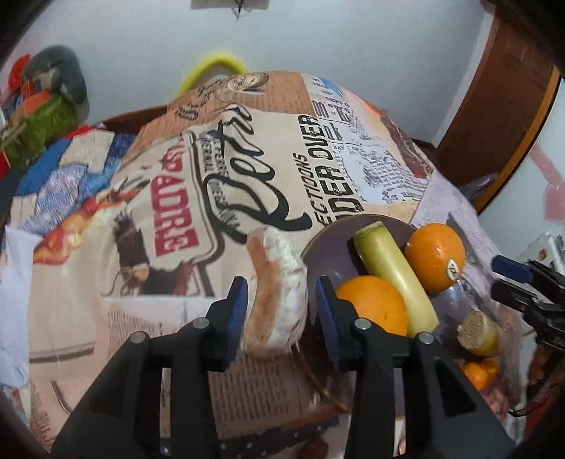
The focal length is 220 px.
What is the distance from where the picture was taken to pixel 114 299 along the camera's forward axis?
13.1 centimetres

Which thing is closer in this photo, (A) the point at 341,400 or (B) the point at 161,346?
(B) the point at 161,346

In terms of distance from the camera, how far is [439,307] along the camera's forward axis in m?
0.173

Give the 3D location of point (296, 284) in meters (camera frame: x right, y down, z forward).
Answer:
(0.007, 0.032, 0.119)

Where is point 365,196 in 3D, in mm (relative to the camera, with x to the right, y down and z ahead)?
(106, -40, 266)

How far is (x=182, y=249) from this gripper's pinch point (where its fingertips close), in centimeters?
8.9

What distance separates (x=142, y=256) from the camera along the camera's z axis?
0.494 feet

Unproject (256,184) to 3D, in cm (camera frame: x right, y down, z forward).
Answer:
(-3.1, -4.9, 24.3)

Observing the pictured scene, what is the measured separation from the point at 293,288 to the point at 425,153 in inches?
91.82

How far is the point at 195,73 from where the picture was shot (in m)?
0.934

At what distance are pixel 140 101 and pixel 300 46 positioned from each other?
3.348 feet

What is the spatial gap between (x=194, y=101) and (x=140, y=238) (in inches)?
14.81

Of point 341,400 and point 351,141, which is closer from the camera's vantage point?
point 341,400

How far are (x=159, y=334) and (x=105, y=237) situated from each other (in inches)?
4.34

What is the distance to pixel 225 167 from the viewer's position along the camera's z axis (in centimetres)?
25.5

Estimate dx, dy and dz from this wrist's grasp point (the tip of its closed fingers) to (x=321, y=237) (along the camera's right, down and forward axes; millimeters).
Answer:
(32, -27, 49)

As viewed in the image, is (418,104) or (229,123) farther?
(418,104)

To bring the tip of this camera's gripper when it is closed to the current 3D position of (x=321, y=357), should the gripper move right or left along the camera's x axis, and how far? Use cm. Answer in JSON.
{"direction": "right", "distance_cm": 2.6}

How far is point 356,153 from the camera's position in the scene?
343mm

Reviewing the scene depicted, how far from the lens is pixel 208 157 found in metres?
0.243

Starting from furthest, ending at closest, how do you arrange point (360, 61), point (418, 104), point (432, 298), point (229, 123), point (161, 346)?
point (418, 104) > point (360, 61) > point (229, 123) > point (432, 298) > point (161, 346)

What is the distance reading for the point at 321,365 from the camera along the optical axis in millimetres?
121

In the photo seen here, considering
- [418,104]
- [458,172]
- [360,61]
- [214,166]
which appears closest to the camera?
[214,166]

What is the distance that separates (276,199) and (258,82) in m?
0.328

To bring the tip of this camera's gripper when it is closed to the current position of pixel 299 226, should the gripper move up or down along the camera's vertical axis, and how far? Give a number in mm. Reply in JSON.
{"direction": "up", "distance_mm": 36}

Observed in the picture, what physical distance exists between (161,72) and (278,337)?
54.81 inches

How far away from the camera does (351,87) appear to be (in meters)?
1.243
